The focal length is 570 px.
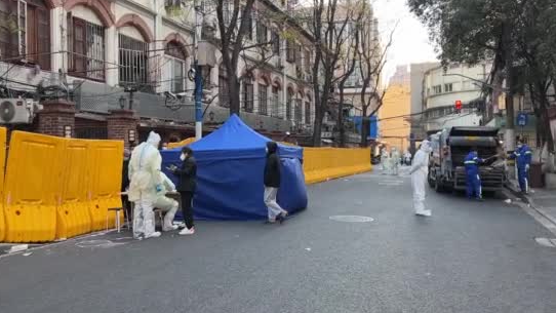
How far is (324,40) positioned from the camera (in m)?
33.3

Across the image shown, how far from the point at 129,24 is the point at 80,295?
17149mm

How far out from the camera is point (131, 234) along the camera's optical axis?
10.2m

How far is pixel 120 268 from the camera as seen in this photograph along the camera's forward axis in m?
7.26

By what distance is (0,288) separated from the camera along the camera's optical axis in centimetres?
620

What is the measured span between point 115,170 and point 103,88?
8.54m

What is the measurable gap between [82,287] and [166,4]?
19165 mm

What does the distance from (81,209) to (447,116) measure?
69658 mm

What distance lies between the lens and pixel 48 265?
7485mm

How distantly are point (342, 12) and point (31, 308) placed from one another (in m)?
34.3

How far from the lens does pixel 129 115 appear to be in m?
17.9

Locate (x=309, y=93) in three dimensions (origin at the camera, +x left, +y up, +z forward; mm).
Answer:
(-2649, 5303, 48155)

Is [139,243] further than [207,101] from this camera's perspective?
No

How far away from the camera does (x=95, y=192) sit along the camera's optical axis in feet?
35.0

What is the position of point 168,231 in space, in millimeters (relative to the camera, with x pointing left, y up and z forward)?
(2005, -1374, 10417)

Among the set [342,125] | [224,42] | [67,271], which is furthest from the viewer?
[342,125]

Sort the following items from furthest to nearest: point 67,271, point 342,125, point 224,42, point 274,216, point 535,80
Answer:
point 342,125, point 535,80, point 224,42, point 274,216, point 67,271

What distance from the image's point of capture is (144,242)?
922 cm

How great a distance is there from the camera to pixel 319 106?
107ft

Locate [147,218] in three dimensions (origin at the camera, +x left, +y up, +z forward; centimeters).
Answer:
(223, -105, 966)

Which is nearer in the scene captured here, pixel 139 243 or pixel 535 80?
pixel 139 243

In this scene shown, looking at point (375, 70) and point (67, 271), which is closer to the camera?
point (67, 271)

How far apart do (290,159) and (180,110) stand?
12066 millimetres
